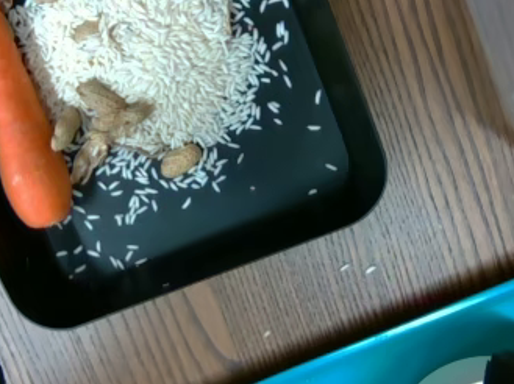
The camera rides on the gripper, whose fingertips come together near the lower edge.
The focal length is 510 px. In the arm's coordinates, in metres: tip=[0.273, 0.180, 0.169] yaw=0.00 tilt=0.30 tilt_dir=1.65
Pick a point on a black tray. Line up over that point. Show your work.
Black tray: pixel (250, 220)
Spot straight below the gripper: (250, 206)
Gap right in the image ≈ 0.000 m
Gap up in the image ≈ -0.008 m
Image right, in the arm's axes = (cos(yaw), sin(yaw)) = (cos(0.00), sin(0.00)) = (1.000, 0.000)
Image up, in the arm's axes = (-sin(yaw), cos(yaw)) = (0.000, 1.000)
Move = gap right × image right + gap up × image up = 0.000 × (1.000, 0.000) + (-0.008) × (0.000, 1.000) = (0.000, -0.008) m
New position = tip + move = (0.273, 0.180) + (0.000, -0.008) = (0.273, 0.172) m
Distance to move = √(0.000² + (-0.008)²) = 0.008 m
Lined up before moving (within 0.02 m)? 0.008 < 0.02, so yes
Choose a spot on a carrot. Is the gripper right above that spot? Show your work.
Carrot: pixel (32, 166)
Spot straight below the gripper: (250, 206)
Gap right in the image ≈ -0.103 m
Gap up in the image ≈ 0.022 m
Image right, in the arm's axes = (cos(yaw), sin(yaw)) = (cos(0.00), sin(0.00)) = (1.000, 0.000)
Image up, in the arm's axes = (-sin(yaw), cos(yaw)) = (0.000, 1.000)
Move = gap right × image right + gap up × image up = -0.103 × (1.000, 0.000) + 0.022 × (0.000, 1.000) = (-0.103, 0.022) m
New position = tip + move = (0.273, 0.180) + (-0.103, 0.022) = (0.170, 0.202) m
Distance to move = √((-0.103)² + 0.022²) = 0.105 m
Lined up (within 0.02 m)? 0.105 ≥ 0.02, so no
